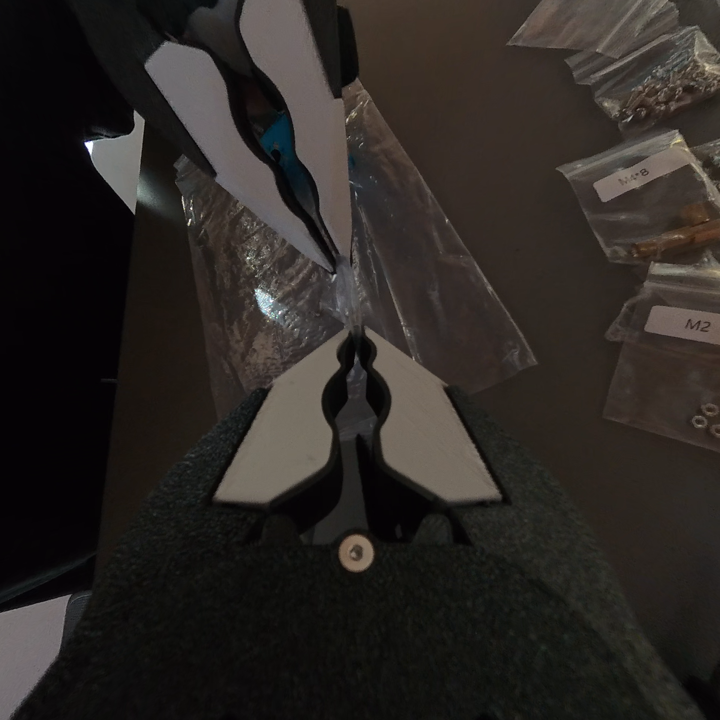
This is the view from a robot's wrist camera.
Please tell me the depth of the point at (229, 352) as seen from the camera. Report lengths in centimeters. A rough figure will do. about 20 centimeters
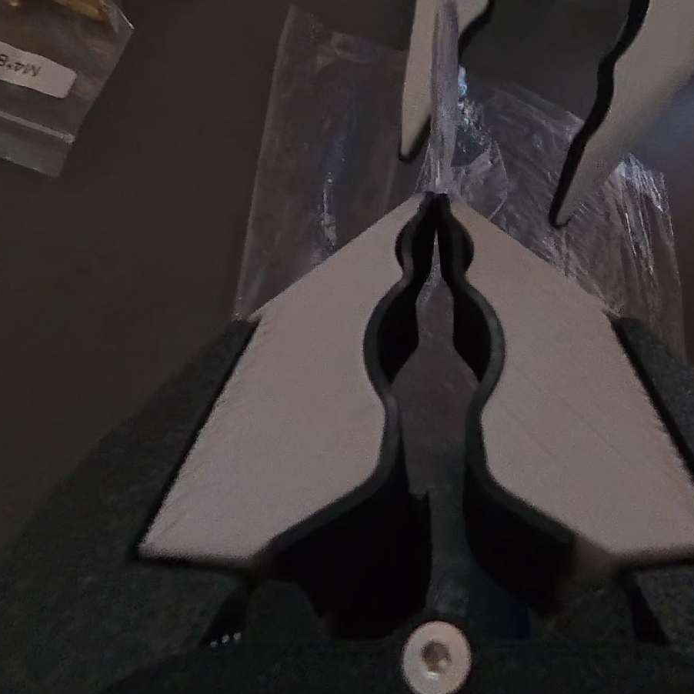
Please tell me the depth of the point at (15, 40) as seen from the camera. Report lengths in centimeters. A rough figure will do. about 17 centimeters
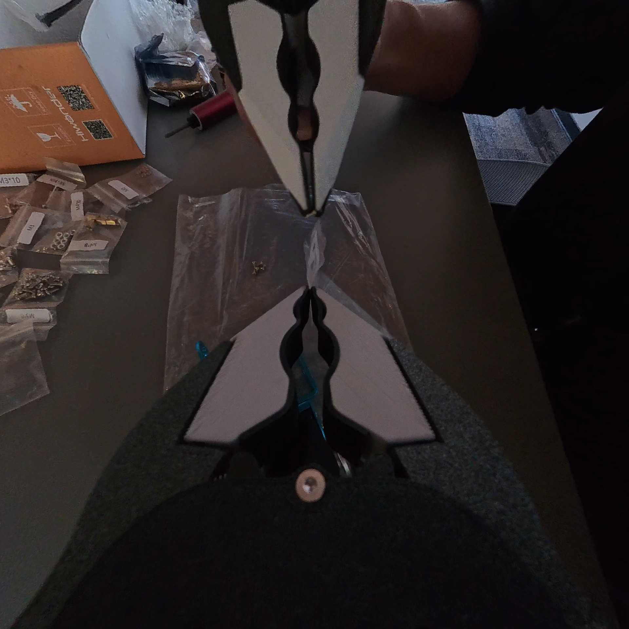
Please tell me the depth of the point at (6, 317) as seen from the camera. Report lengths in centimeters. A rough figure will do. about 19 centimeters
